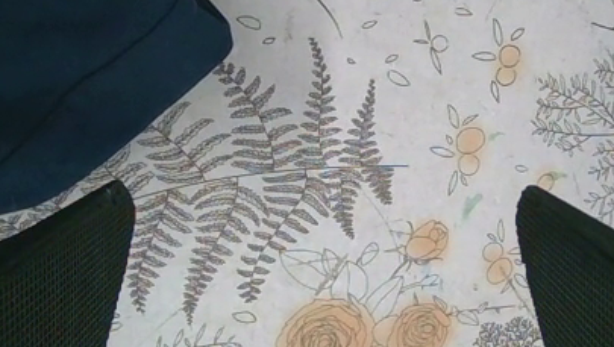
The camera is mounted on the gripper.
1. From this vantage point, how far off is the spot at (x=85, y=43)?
18.5 cm
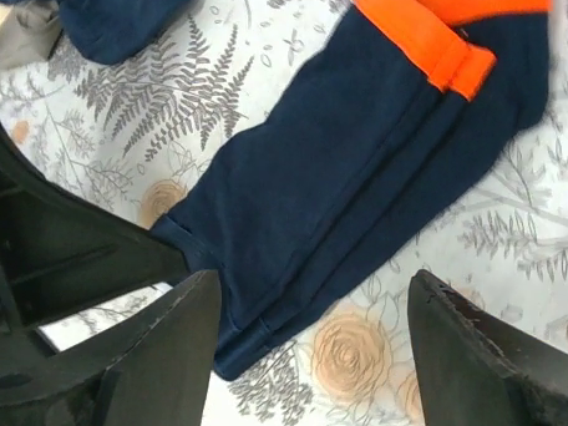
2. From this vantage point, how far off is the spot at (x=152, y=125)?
34.8 cm
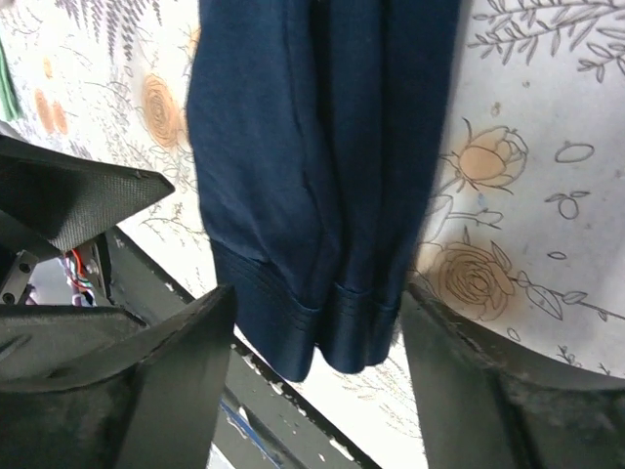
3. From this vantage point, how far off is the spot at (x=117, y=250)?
35.2 cm
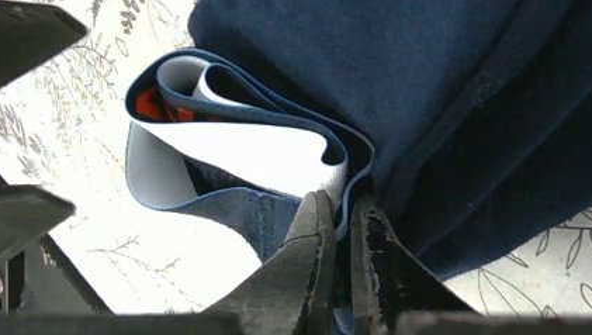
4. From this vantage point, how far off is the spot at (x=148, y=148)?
16.3 cm
